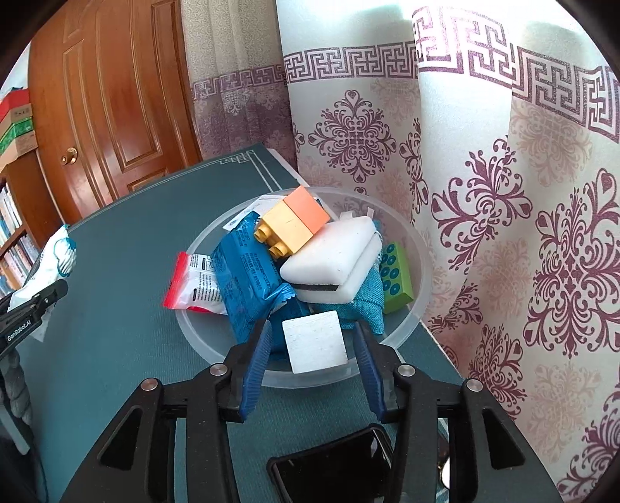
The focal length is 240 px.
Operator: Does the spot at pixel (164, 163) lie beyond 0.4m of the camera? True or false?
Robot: True
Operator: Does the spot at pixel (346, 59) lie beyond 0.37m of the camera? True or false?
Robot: False
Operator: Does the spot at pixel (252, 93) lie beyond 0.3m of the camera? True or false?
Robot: True
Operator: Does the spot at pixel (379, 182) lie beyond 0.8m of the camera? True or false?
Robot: False
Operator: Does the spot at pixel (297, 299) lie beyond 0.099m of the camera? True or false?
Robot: True
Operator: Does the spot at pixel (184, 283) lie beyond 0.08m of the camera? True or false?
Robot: True
